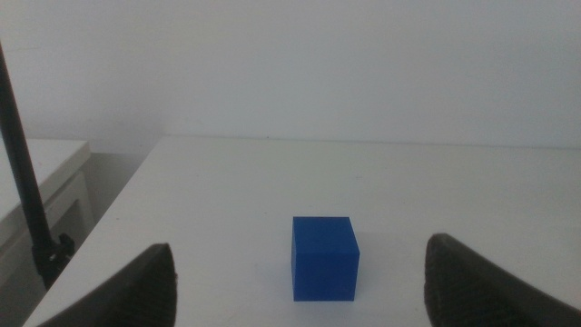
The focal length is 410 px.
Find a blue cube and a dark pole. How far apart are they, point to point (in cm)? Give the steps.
Blue cube: at (324, 257), depth ≈ 32.0 cm
Dark pole: at (23, 173), depth ≈ 43.9 cm
Difference in the image plane ≈ 31.8 cm
Depth difference = 43.9 - 32.0 = 11.9 cm
Distance = √(difference in the image plane² + depth difference²) = √(31.8² + 11.9²) = 34.0 cm
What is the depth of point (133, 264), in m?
0.10
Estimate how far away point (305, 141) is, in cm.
65.5
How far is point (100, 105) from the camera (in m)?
0.64
